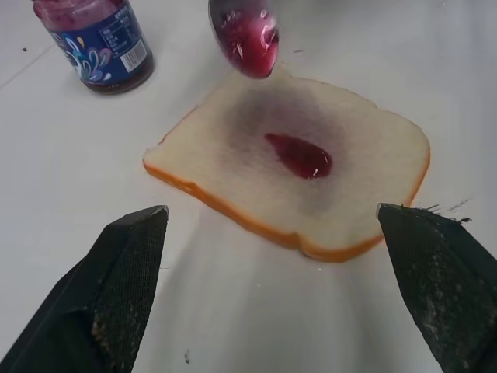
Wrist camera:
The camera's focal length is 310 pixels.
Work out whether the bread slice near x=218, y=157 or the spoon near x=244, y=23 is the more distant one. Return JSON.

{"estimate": "bread slice"}

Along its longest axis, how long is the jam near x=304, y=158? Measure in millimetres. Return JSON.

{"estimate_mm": 33}

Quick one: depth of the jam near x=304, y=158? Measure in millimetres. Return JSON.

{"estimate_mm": 153}

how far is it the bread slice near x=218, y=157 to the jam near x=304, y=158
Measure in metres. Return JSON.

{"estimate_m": 0.045}

